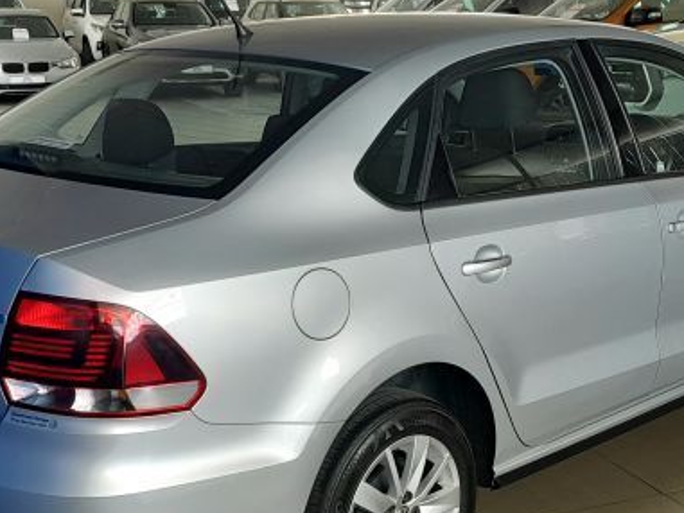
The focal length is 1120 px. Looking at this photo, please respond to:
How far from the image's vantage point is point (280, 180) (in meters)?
2.46

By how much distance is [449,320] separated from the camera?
263cm

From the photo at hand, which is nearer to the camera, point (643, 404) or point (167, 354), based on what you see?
point (167, 354)

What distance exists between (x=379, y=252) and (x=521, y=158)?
2.17 ft

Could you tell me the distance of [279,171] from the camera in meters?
2.47

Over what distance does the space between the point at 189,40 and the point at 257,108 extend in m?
0.60

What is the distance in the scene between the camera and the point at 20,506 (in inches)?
83.8

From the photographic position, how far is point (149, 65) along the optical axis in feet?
10.5

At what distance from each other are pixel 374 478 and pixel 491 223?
27.0 inches

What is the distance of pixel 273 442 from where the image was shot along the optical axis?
2.29 metres

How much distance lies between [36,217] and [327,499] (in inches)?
34.2

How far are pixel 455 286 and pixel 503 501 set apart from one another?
42.8 inches

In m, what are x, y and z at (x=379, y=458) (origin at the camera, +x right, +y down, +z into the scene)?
(0.09, 0.46, 2.56)

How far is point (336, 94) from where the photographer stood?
267cm

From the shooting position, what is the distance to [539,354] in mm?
2922

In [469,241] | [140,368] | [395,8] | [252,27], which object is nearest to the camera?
[140,368]

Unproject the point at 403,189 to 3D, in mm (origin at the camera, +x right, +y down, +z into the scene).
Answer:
(144, -158, 2655)

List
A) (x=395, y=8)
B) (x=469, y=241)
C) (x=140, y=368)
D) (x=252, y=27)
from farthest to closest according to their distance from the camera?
(x=395, y=8), (x=252, y=27), (x=469, y=241), (x=140, y=368)

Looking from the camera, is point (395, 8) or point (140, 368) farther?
point (395, 8)

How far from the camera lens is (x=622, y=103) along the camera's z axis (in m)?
3.28

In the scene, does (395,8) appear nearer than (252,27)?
No

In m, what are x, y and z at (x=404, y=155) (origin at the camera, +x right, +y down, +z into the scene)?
(0.15, -0.24, 2.70)

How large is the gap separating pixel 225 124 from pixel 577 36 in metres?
1.06
